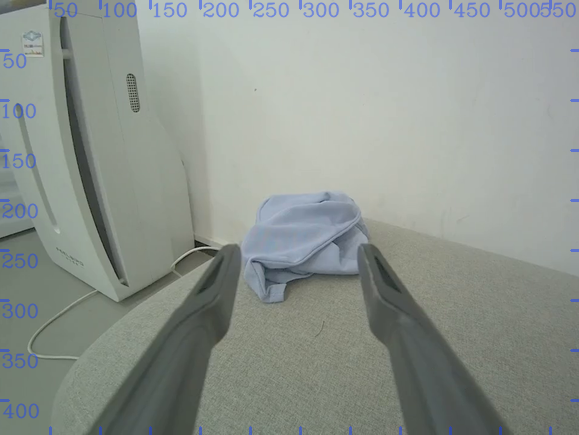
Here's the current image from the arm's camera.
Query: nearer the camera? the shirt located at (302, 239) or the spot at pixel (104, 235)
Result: shirt located at (302, 239)
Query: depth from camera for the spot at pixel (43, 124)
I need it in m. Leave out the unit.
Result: 0.683
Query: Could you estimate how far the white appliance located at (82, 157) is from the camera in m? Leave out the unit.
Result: 0.720
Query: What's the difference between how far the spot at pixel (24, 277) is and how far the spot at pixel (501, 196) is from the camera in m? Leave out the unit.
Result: 0.473
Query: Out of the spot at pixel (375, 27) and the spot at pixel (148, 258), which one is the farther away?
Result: spot at pixel (148, 258)
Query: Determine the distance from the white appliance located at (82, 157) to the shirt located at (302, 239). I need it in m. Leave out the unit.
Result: 0.636
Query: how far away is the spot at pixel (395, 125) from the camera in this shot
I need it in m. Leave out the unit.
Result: 0.635
